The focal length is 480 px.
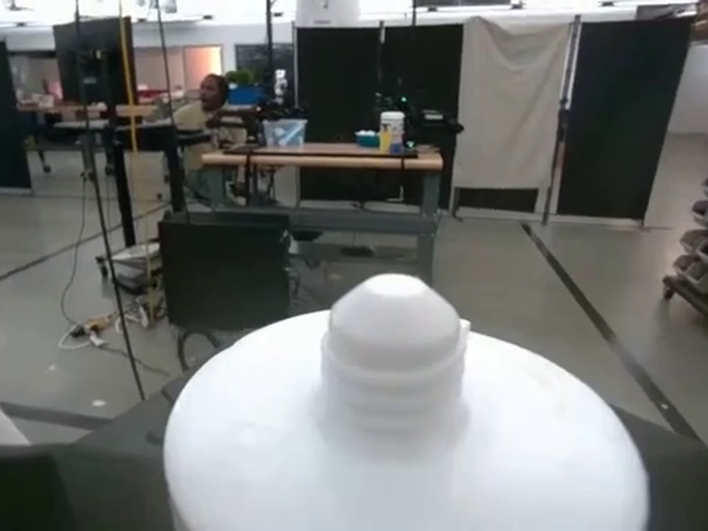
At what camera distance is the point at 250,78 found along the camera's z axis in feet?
15.802

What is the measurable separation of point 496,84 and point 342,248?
2571 millimetres

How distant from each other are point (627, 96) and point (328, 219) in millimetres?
3221

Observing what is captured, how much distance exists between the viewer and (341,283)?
2.930 m

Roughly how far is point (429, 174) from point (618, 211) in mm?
2949

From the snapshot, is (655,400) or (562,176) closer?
(655,400)

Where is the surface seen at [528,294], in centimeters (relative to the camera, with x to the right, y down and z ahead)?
(104.5, 17.5, 299.1)

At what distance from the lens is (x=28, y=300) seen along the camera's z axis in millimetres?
2610

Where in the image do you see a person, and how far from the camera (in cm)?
(204, 102), 325.4 cm

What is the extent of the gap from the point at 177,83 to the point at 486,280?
3982 millimetres

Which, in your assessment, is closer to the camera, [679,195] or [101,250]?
[101,250]

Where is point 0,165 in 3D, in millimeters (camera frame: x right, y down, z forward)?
(-3654, -1033, 4603)

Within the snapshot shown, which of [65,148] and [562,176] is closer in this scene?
[562,176]

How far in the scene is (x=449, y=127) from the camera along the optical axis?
109.34 inches

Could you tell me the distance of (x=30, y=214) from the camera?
423.4 cm

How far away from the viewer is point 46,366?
6.596ft

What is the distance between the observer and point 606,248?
12.720 feet

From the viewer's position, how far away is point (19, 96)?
468.2 cm
